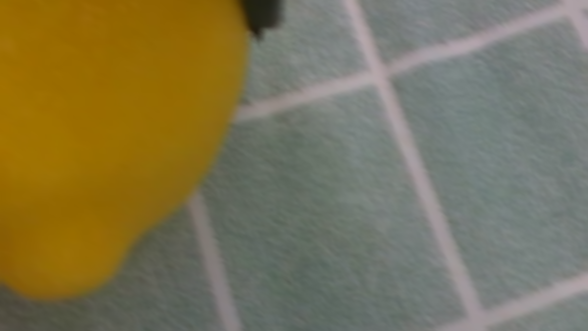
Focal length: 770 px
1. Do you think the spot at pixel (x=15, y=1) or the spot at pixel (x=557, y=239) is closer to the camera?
Closer: the spot at pixel (x=15, y=1)
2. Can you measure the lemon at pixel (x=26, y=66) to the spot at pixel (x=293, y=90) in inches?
Around 2.4 in, point to point.
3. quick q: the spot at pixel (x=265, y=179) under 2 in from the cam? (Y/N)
N.
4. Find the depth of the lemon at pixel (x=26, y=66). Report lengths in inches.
Around 3.4 in.
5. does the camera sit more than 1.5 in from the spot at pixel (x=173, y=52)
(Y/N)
Y.
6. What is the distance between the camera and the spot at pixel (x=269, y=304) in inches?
It's about 5.2 in away.
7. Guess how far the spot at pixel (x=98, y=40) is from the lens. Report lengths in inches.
Depth: 3.5 in.
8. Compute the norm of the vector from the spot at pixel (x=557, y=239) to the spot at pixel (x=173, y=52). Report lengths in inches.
Around 3.1 in, point to point.
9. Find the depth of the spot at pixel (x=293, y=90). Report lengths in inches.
Approximately 5.5 in.
